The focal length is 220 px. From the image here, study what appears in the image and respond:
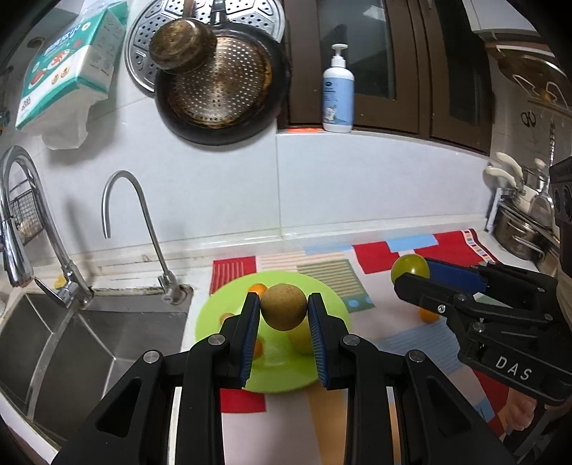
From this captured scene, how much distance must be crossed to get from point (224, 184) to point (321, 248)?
0.766 ft

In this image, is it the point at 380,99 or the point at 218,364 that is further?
the point at 380,99

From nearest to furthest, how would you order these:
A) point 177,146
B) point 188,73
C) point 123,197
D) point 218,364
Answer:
point 218,364 < point 188,73 < point 177,146 < point 123,197

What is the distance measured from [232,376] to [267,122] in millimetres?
357

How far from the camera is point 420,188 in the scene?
0.44 meters

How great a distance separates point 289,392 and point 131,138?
0.48 m

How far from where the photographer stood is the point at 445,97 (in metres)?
0.38

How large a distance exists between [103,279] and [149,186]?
279mm

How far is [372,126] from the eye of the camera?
42.3 cm

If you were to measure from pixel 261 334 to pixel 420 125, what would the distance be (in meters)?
0.59

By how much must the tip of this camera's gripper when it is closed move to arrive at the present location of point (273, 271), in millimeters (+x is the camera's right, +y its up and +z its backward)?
(-17, -16, -261)

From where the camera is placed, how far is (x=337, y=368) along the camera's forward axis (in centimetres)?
6.8

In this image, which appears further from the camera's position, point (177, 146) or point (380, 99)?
point (380, 99)

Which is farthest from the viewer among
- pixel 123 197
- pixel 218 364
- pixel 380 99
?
pixel 380 99

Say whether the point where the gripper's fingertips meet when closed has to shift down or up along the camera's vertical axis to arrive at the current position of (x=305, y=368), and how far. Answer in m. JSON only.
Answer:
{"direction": "down", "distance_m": 0.117}

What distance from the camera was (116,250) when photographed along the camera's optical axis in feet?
1.34

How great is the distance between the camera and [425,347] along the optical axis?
0.804ft

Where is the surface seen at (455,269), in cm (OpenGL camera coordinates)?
(12.3, -1.8, -12.1)

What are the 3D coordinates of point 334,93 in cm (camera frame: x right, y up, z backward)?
(9.4, 27.4, -32.7)

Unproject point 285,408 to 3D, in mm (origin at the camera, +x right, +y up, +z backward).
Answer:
(2, -188, -199)

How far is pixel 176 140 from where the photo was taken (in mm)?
326

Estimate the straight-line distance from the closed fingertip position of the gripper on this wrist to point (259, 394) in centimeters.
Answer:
17.0

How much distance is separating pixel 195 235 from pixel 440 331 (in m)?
0.49

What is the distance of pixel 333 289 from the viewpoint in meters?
0.37

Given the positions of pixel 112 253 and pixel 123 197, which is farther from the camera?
pixel 112 253

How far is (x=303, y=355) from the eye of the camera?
0.26 metres

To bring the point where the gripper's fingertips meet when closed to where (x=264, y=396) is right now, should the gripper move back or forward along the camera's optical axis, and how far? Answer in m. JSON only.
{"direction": "forward", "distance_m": 0.083}
